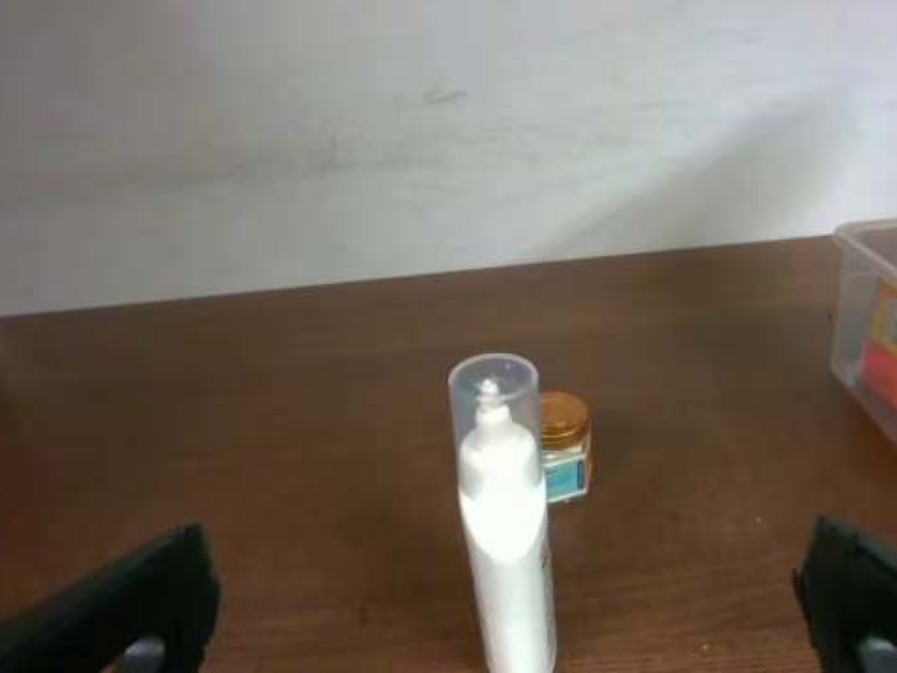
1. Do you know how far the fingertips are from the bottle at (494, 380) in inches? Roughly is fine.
4
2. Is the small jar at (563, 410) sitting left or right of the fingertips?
right
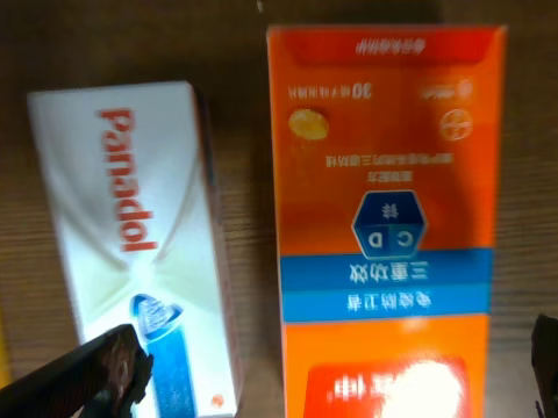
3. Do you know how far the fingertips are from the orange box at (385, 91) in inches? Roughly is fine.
3
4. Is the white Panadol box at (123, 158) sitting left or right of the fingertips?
left
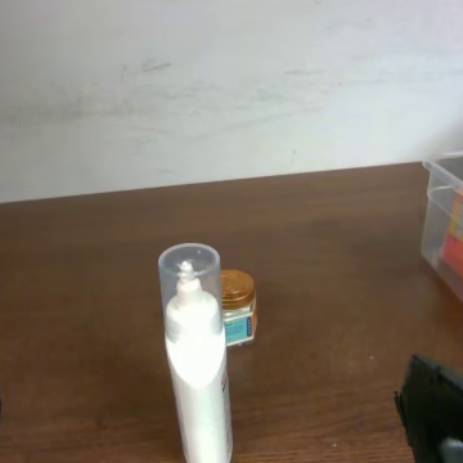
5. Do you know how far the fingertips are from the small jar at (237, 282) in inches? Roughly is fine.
9
